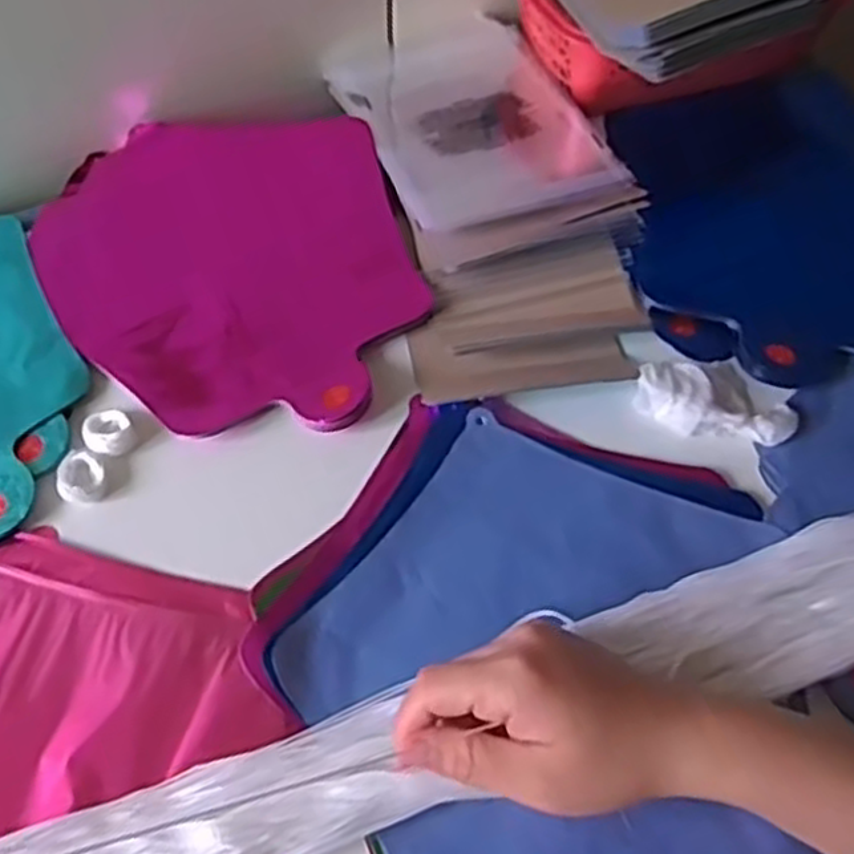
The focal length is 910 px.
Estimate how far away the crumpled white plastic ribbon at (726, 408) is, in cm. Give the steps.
Opposite edges: (634, 397), (798, 417)
Real size ~ 8.5 cm
Size in pixels = sqrt((798 - 634)**2 + (417 - 397)**2) = 165 px
Distance = focal length * real size / size in pixels = 910 * 8.5 / 165 = 46.9 cm
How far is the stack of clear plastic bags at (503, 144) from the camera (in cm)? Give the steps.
Opposite edges: (326, 70), (640, 199)
Real size ~ 21.8 cm
Size in pixels = sqrt((640 - 326)**2 + (199 - 70)**2) = 339 px
Distance = focal length * real size / size in pixels = 910 * 21.8 / 339 = 58.5 cm
